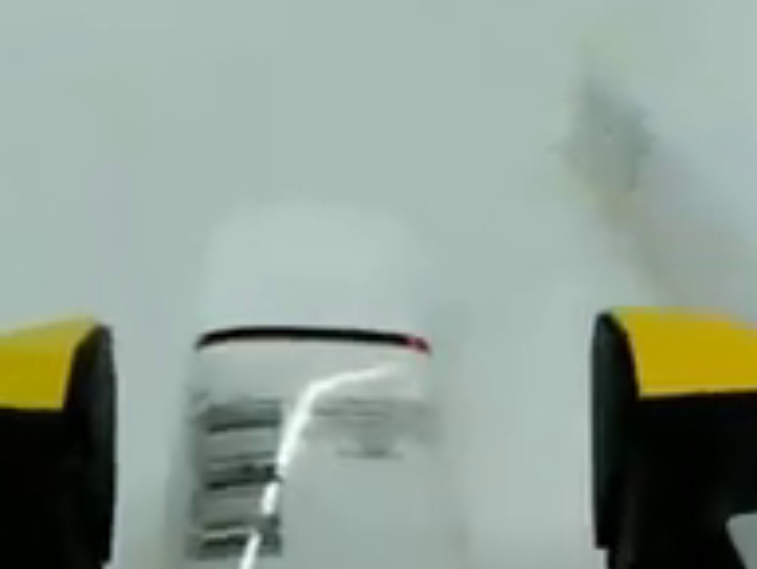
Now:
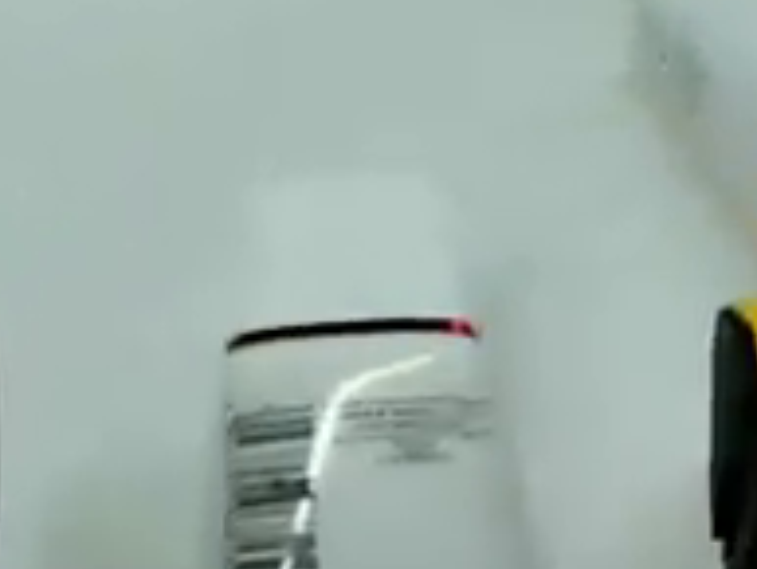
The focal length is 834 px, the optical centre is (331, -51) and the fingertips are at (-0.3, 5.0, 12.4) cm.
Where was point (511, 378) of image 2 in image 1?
[453, 405]
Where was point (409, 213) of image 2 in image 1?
[363, 248]
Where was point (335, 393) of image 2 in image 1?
[304, 390]
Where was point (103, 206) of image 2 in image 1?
[71, 204]
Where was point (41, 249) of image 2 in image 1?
[9, 239]
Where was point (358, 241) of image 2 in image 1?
[326, 258]
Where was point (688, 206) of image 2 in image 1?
[619, 267]
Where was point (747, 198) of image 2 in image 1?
[676, 267]
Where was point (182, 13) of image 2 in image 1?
[153, 31]
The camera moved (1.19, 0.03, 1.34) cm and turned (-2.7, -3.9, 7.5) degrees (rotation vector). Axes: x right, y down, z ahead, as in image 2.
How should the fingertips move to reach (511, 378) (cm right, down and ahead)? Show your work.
Same point in image 1: (453, 405)
Lens distortion: large, but it mostly cancels out here
With the camera's turn undone = (453, 405) rotated by (2.7, 3.9, -7.5) degrees = (564, 338)
Disparity in x = 564 − 511 = 53 px
Pixels from centre = 564 − 331 = 233 px
Depth = (focal length × move right − pixels from centre × move ahead) / disparity = (834 × 1.19 − 233 × 1.34) / 53 = (992.46 − 312.22) / 53 = 680.24 / 53 = 12.8 cm
Right of the camera ≈ 3.1 cm
Down from the camera ≈ 7.4 cm
From the fingertips = (right, down, depth) − fingertips = (3.1, 7.4, 12.8) − (-0.3, 5.0, 12.4) = (3.4, 2.4, 0.4) cm
Is that point where the fingertips would close? no
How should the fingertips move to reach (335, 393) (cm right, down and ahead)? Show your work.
Same point in image 1: (304, 390)
Lens distortion: large, but it mostly cancels out here
With the camera's turn undone = (304, 390) rotated by (2.7, 3.9, -7.5) degrees = (415, 338)
Disparity in x = 415 − 335 = 80 px
Pixels from centre = 415 − 331 = 84 px
Depth = (focal length × move right − pixels from centre × move ahead) / disparity = (834 × 1.19 − 84 × 1.34) / 80 = (992.46 − 112.56) / 80 = 879.9 / 80 = 11.0 cm
Right of the camera ≈ 0.1 cm
Down from the camera ≈ 6.5 cm
From the fingertips = (right, down, depth) − fingertips = (0.1, 6.5, 11.0) − (-0.3, 5.0, 12.4) = (0.4, 1.5, -1.4) cm
Is that point where the fingertips would close? maybe
